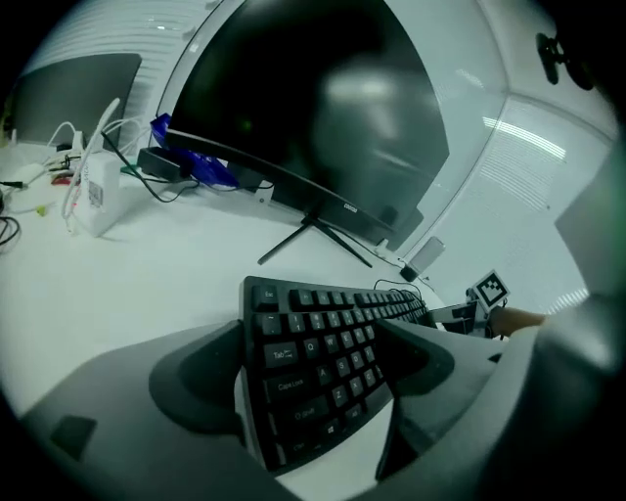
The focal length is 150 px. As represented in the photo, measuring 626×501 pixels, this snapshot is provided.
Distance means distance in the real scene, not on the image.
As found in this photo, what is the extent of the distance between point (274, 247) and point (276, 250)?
0.012 meters

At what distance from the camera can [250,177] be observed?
311mm

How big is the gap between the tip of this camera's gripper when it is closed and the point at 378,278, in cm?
32.2

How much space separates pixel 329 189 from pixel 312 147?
7.6 centimetres

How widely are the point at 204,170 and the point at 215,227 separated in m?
0.109

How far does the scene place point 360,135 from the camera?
0.194 metres

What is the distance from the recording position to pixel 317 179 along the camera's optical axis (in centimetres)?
21.5

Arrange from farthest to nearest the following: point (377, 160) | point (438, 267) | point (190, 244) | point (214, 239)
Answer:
point (438, 267) > point (377, 160) > point (214, 239) > point (190, 244)

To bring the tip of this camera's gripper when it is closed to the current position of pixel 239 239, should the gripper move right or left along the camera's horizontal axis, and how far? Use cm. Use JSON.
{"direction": "left", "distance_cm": 12.5}

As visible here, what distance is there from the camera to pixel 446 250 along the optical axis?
69.2 cm

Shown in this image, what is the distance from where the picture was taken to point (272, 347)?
0.259 ft

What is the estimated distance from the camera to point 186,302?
0.369 ft

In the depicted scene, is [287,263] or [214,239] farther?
[287,263]

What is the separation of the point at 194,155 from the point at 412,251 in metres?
1.097

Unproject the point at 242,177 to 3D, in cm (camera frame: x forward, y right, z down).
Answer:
(30.4, -16.5, -17.1)

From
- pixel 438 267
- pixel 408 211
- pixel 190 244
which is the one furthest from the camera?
pixel 438 267

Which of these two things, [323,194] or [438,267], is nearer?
[323,194]

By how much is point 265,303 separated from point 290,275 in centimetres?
12.6

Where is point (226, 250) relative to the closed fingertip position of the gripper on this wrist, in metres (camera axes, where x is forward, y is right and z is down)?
(0.078, -0.128, -0.053)

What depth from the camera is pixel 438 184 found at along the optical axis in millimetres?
578

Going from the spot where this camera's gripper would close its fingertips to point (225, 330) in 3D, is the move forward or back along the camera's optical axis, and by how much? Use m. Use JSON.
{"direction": "back", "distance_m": 0.040}

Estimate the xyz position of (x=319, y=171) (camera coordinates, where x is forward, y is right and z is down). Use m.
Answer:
(0.208, 0.009, -0.120)

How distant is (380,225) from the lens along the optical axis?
395 millimetres

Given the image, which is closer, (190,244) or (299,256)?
(190,244)

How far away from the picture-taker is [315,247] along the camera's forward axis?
32.7 cm

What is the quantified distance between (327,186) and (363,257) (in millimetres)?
251

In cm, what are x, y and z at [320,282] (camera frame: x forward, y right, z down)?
(24.6, 1.2, 5.3)
